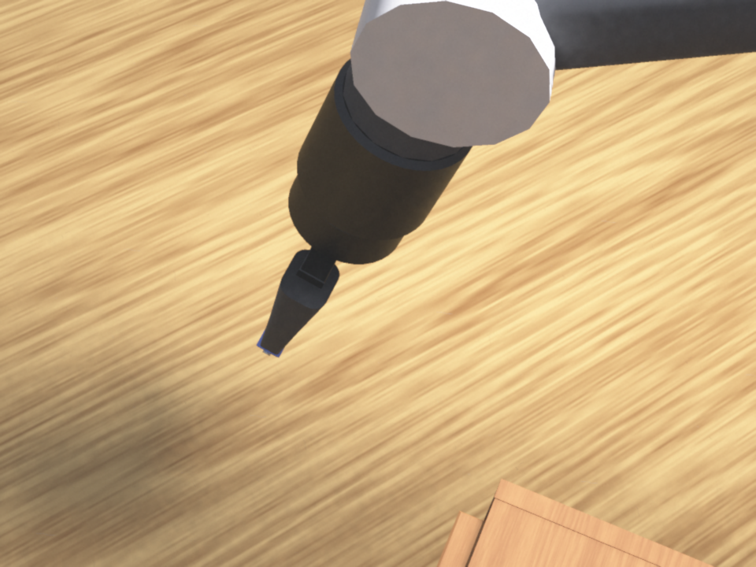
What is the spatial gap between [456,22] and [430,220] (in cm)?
51.6

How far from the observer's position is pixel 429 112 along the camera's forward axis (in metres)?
0.645

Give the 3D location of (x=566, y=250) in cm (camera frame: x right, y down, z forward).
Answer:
(13.4, -2.3, 111.6)

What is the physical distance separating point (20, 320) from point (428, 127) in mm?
456

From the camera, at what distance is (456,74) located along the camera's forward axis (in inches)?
24.58

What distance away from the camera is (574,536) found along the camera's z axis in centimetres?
65.9

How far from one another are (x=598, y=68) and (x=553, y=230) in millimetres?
170

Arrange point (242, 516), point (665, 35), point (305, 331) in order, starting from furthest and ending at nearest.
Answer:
point (305, 331)
point (242, 516)
point (665, 35)

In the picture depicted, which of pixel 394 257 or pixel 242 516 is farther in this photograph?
pixel 394 257

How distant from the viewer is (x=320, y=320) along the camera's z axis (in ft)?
3.455

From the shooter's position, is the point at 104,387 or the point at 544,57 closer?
the point at 544,57

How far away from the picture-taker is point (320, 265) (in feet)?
2.495

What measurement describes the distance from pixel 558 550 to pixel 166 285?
0.466m

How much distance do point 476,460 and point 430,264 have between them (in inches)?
6.11

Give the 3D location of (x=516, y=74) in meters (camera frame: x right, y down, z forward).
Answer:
(0.054, -0.082, 0.618)

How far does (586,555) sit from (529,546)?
0.024 m

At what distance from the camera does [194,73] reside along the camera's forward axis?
116.4 centimetres

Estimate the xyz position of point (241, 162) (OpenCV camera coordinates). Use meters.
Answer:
(-0.098, -0.086, 1.121)

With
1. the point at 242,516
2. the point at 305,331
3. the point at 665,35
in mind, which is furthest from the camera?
the point at 305,331

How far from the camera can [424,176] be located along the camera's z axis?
0.698 m

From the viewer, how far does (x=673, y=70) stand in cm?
123.5

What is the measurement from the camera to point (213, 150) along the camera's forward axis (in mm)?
1124
